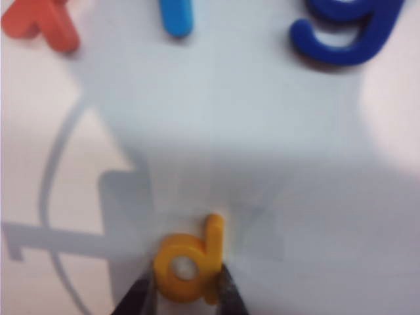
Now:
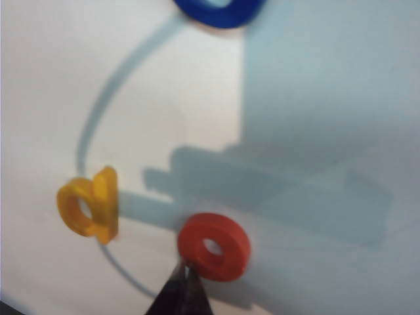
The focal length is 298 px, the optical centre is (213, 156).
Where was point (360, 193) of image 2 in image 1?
out of view
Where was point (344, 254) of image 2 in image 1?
out of view
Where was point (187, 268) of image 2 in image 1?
on the gripper
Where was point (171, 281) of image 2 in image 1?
on the gripper
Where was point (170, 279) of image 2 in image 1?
on the gripper
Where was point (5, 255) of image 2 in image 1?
out of view
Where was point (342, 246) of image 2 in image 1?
out of view
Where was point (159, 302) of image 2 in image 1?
on the gripper
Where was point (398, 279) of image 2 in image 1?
out of view
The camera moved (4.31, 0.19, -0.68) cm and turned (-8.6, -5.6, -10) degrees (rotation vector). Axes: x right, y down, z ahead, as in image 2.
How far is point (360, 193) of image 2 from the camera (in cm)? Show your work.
In image 1: out of view, so can't triangulate
Estimated depth ≈ 7.8 cm
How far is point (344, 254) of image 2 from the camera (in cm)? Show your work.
In image 1: out of view, so can't triangulate
Estimated depth ≈ 8.8 cm
